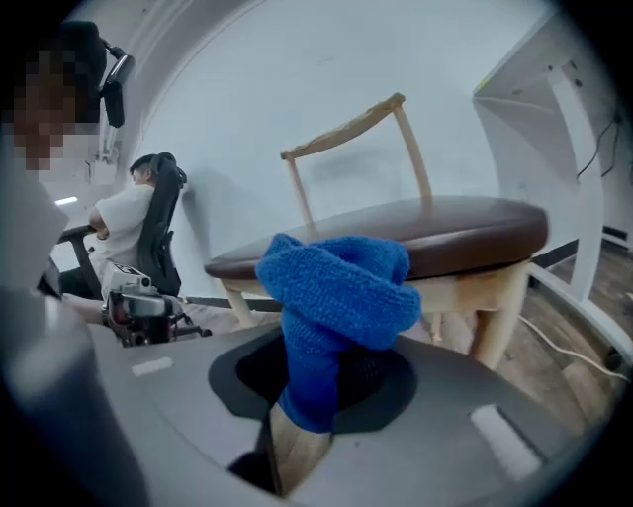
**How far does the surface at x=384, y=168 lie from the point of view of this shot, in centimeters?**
Around 44.4cm.

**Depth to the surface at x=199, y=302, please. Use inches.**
I'd estimate 45.4in.

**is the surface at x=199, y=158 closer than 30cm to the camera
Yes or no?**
no

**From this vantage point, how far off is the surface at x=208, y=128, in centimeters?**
Approximately 60.9cm.

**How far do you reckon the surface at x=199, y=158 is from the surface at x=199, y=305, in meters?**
About 1.232m apart.

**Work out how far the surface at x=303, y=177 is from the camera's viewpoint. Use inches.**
Maybe 21.3in.

